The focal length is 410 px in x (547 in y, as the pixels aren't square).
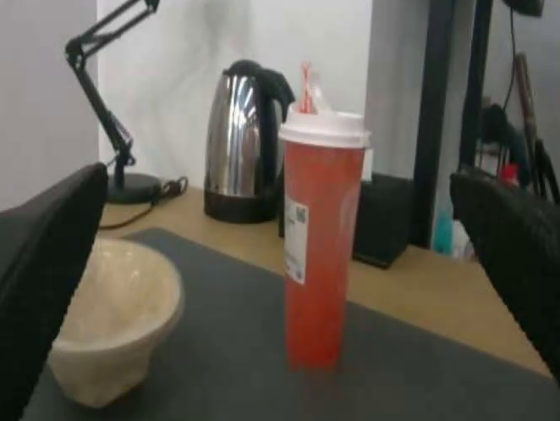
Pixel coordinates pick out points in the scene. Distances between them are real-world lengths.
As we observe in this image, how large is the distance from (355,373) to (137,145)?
953 mm

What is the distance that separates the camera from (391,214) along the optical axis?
26.04 inches

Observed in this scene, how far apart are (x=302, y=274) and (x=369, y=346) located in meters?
0.12

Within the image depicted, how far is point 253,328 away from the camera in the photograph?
479 millimetres

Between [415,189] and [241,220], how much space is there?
1.231 ft

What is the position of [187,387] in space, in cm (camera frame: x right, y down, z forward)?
(-8.5, 12.1, 37.6)

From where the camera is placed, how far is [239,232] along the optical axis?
77.3 cm

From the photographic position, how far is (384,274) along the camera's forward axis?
65.5 centimetres

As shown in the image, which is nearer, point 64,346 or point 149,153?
point 64,346

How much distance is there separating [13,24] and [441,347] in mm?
1160

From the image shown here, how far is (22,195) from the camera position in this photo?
1.13 meters

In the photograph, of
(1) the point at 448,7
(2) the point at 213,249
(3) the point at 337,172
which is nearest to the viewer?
(3) the point at 337,172

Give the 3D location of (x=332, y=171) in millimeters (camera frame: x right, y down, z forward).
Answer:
(47, -27, 379)

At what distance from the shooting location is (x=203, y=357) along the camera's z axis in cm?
42.0

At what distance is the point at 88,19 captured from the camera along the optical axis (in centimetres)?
117.9

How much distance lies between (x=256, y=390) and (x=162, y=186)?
0.62 m

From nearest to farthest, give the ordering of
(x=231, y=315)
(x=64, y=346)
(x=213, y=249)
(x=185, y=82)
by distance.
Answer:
(x=64, y=346)
(x=231, y=315)
(x=213, y=249)
(x=185, y=82)

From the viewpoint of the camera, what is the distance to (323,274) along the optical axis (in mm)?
401

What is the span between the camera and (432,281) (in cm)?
65.3

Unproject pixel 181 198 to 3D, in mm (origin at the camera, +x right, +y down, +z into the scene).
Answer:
(-229, -21, 934)

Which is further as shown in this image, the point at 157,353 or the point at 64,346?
the point at 157,353

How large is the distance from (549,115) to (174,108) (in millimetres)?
2236

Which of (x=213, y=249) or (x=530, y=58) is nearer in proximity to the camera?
(x=213, y=249)
